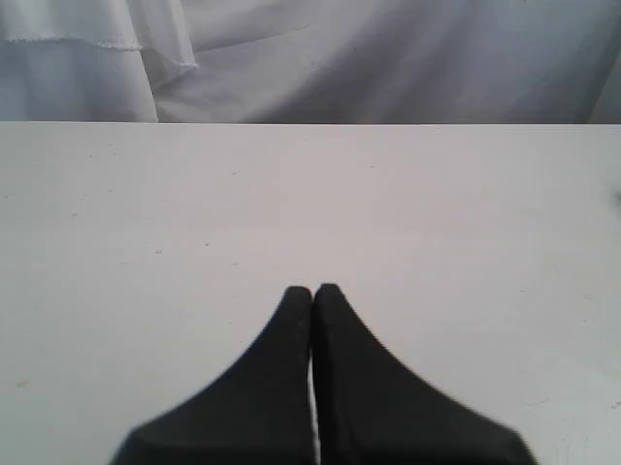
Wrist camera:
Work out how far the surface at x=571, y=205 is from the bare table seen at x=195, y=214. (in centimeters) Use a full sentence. Measured point to point, the surface at x=571, y=205 and the bare table seen at x=195, y=214 are 38.2 cm apart.
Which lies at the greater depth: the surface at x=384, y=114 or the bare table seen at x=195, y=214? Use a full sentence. Of the surface at x=384, y=114 and the bare table seen at x=195, y=214, the more distant from the viewpoint is the surface at x=384, y=114.
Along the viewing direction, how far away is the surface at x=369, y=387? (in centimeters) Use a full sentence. Along the camera's viewing axis, the surface at x=369, y=387 is 7.1 cm out.
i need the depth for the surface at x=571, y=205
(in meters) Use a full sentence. The distance between the lens and the surface at x=571, y=205 is 0.494 m.
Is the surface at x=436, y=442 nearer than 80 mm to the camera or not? Yes
